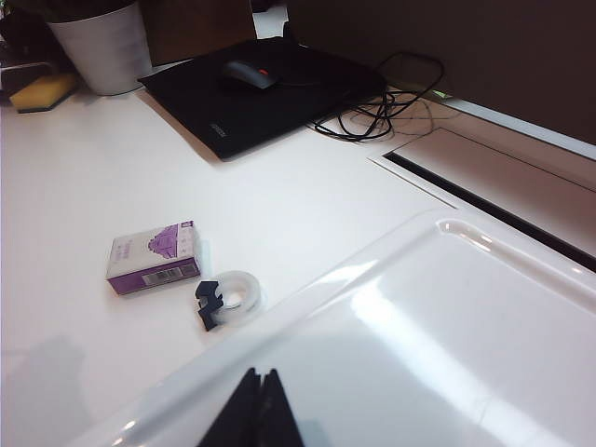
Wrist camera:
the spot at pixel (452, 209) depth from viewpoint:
385 mm.
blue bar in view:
No.
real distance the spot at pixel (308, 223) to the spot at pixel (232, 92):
325 mm.
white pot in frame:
Yes.
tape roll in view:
Yes.
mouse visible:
Yes.
